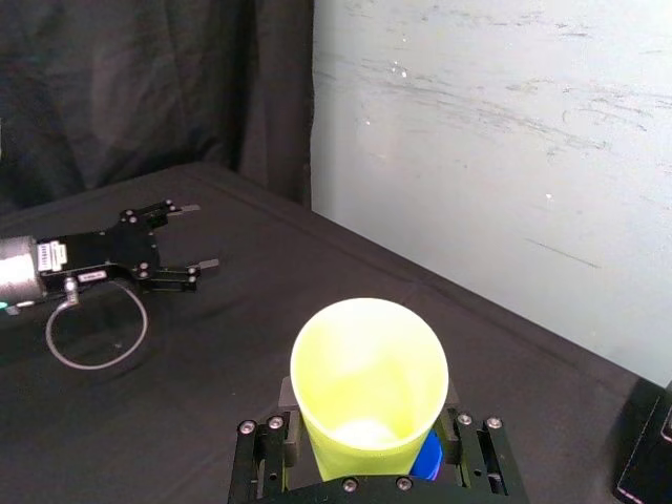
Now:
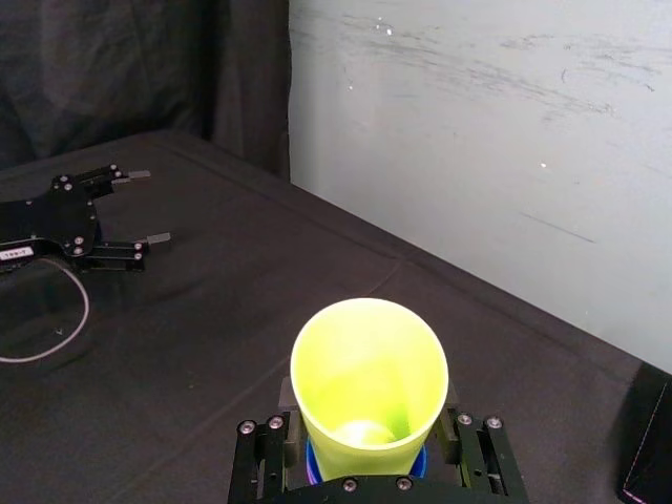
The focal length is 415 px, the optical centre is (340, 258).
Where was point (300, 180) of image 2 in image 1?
[321, 208]
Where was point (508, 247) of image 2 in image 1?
[518, 271]
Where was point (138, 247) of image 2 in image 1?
[191, 271]
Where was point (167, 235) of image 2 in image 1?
[216, 261]
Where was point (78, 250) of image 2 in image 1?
[143, 274]
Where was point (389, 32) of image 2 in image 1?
[403, 74]
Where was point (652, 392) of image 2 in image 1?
[647, 404]
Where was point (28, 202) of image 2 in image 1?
[102, 233]
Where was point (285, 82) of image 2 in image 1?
[308, 119]
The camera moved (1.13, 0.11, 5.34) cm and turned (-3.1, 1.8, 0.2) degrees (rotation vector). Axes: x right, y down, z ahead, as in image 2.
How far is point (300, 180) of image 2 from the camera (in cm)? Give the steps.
In image 1: (321, 208)
Lens distortion: small
Without the rotation = (321, 208) rotated by (3.1, -1.8, -0.2) degrees = (307, 185)
Disparity in x = 307 − 300 = 7 px, too small to triangulate
Depth ≈ 106.7 cm
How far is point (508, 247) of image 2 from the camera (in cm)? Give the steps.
In image 1: (518, 271)
Lens distortion: small
Without the rotation = (518, 271) rotated by (3.1, -1.8, -0.2) degrees = (503, 248)
Disparity in x = 503 − 508 = -5 px, too small to triangulate
Depth ≈ 72.2 cm
